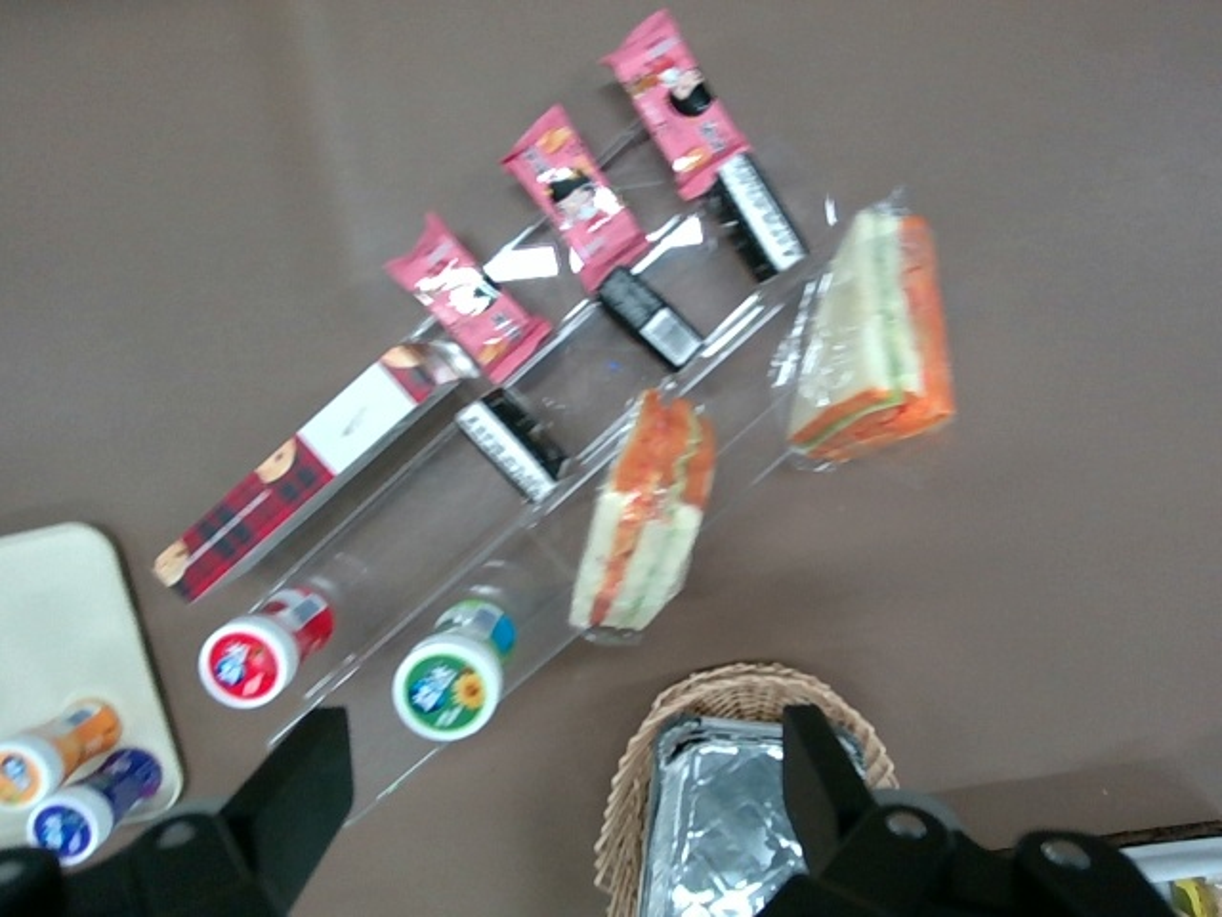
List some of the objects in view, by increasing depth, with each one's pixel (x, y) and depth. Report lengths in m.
wrapped sandwich: [871, 371]; 0.344 m
wrapped sandwich: [648, 512]; 0.353 m
black wrapped snack: [741, 199]; 0.441 m
black wrapped snack: [636, 306]; 0.449 m
black wrapped snack: [518, 444]; 0.460 m
red plaid cookie box: [283, 490]; 0.497 m
pink snack packet: [694, 130]; 0.512 m
pink snack packet: [550, 159]; 0.514 m
pink snack packet: [497, 333]; 0.530 m
silver foil package: [720, 841]; 0.576 m
wicker basket: [743, 690]; 0.578 m
clear plastic tray: [445, 526]; 0.608 m
white tray: [69, 627]; 0.627 m

